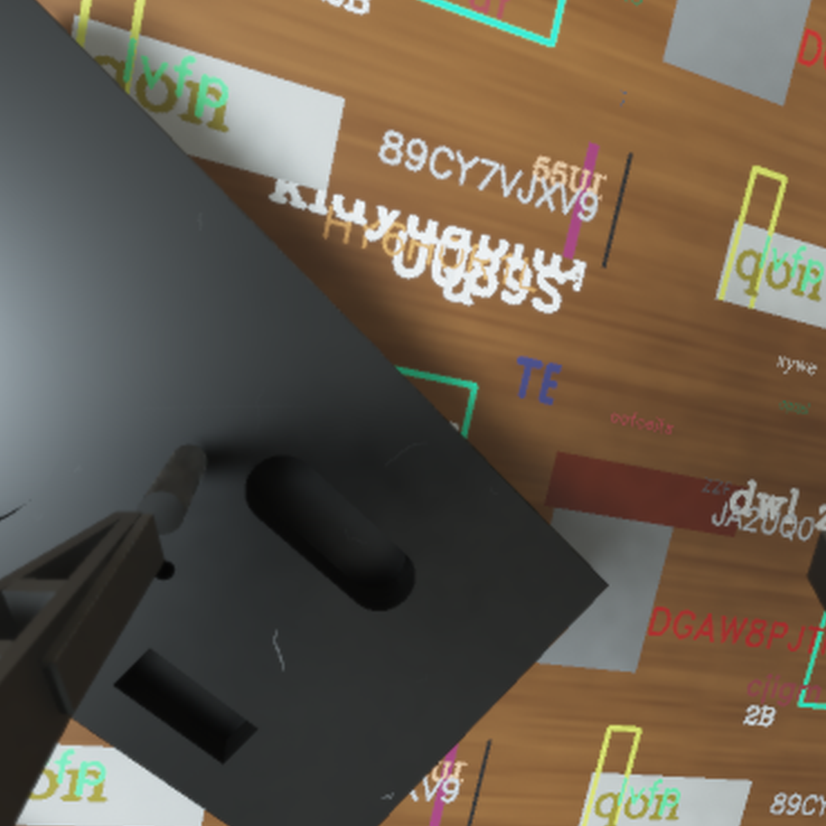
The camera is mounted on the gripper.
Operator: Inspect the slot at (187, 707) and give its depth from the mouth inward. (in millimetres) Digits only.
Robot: 10
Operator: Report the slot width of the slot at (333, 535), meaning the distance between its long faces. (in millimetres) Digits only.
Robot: 16
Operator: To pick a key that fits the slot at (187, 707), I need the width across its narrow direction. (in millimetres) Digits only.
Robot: 11
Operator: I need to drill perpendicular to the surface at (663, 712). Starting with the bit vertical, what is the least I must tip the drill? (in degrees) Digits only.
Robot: 0
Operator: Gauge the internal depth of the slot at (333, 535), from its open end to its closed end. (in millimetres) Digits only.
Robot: 15
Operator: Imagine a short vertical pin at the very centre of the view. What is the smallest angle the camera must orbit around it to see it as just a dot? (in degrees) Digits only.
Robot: 13
